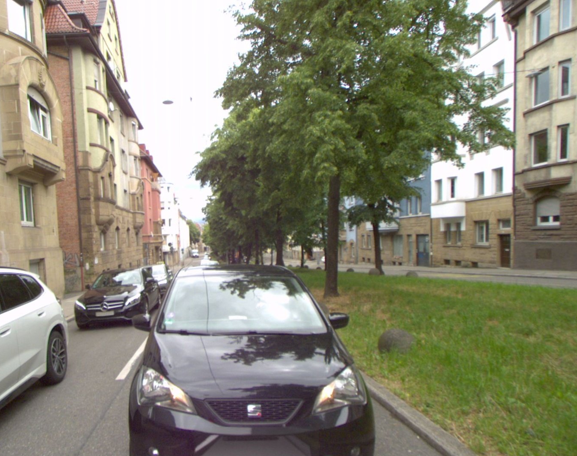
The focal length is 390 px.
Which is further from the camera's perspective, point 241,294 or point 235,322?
point 235,322

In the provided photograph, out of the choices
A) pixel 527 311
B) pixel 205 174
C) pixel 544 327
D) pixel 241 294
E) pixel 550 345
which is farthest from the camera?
pixel 205 174

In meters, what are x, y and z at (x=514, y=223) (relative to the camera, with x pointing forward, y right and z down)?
(27.13, 12.73, -0.04)

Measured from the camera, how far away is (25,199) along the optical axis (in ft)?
44.3

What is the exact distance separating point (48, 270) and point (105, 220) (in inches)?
323

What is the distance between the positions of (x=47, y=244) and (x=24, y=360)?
41.6 feet

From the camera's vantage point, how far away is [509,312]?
901 centimetres

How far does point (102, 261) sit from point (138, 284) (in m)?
13.5

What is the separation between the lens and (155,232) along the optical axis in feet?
154

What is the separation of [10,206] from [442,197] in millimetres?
29928

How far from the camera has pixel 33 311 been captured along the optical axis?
4.27 meters

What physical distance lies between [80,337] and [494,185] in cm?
2743

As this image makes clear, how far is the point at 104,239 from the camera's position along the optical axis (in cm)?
2360

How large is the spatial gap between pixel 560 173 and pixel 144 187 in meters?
29.7

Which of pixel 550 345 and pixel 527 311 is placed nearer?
pixel 550 345

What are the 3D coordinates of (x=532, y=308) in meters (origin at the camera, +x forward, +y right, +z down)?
(9.31, 4.77, 1.72)

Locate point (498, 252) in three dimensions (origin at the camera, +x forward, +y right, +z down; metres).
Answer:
(28.38, 12.55, 1.73)

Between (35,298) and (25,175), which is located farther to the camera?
(25,175)

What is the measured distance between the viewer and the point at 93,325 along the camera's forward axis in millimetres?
8249

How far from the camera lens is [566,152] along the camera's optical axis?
2725 cm

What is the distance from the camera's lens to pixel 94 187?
21005 millimetres

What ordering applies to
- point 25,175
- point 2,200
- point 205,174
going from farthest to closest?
point 205,174
point 25,175
point 2,200

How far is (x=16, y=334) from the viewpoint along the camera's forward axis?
3.57 meters
